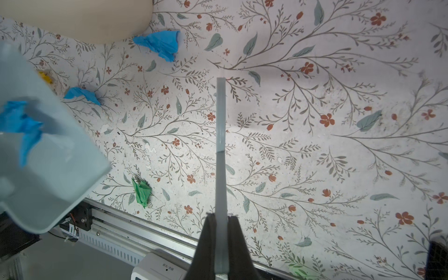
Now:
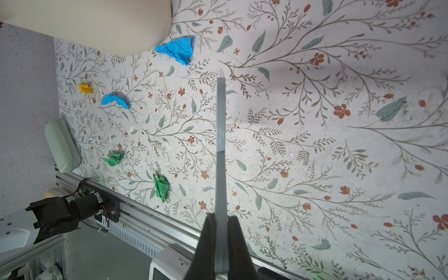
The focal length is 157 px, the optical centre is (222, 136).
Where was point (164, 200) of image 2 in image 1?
[145, 205]
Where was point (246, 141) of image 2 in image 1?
[236, 145]
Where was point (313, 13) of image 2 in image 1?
[305, 22]
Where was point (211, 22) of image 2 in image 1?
[199, 17]
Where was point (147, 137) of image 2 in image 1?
[124, 138]
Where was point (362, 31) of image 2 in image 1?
[348, 45]
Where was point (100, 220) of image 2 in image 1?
[67, 229]
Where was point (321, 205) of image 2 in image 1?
[305, 206]
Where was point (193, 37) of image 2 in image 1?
[178, 31]
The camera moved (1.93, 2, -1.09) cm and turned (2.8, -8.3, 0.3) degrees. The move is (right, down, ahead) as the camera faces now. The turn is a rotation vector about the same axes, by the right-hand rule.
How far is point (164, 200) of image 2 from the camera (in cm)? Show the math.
In image 1: (145, 205)
Lens distortion: small, but non-square pixels can throw off triangulation
Estimated depth: about 36.7 cm
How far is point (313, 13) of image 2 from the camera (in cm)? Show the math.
In image 1: (305, 22)
Lens distortion: small, but non-square pixels can throw off triangulation
Estimated depth: about 21.8 cm
